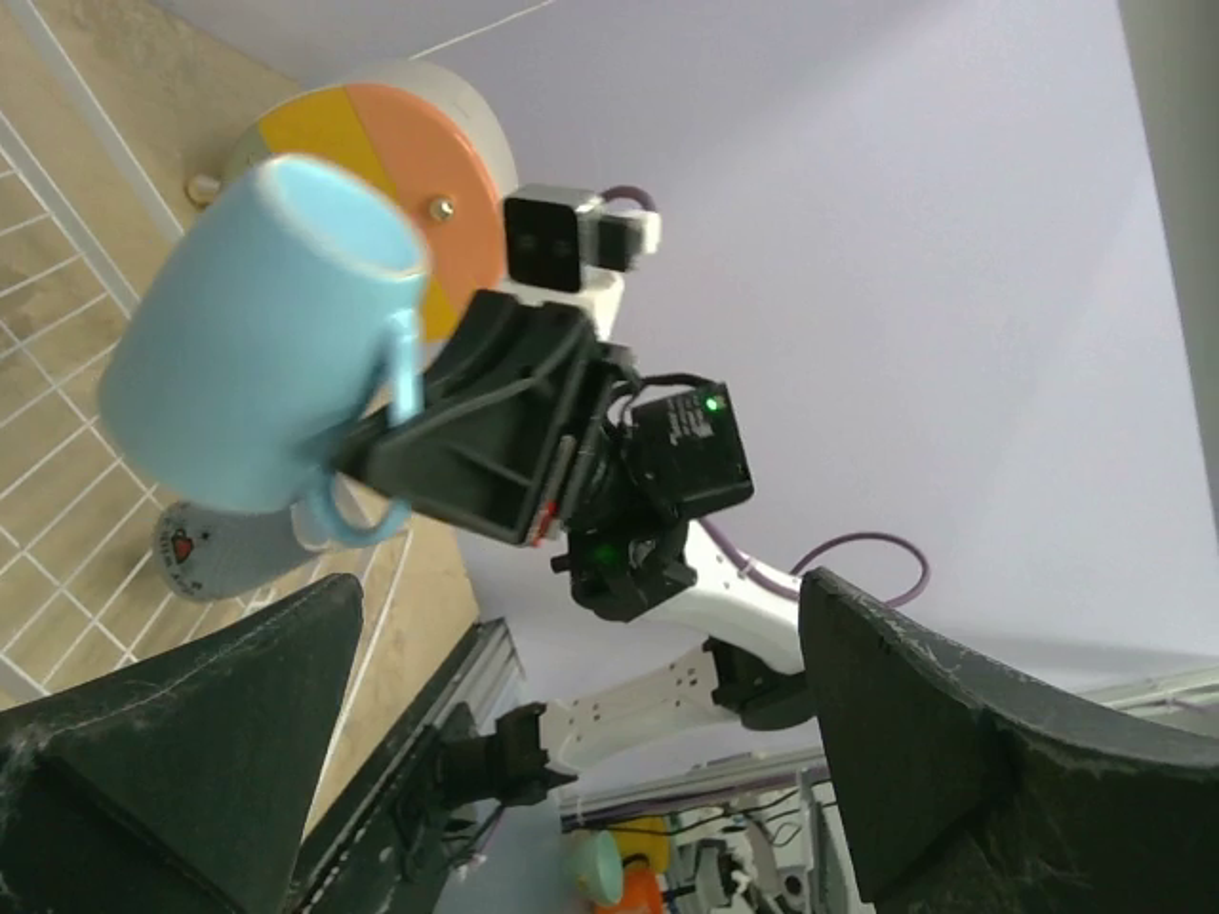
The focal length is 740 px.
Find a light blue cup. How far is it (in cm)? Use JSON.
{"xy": [263, 337], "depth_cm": 22.7}
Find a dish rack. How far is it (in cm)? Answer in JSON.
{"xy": [86, 604], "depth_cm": 40.9}
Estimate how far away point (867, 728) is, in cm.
10.9
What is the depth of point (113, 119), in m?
0.572
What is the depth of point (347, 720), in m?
0.658
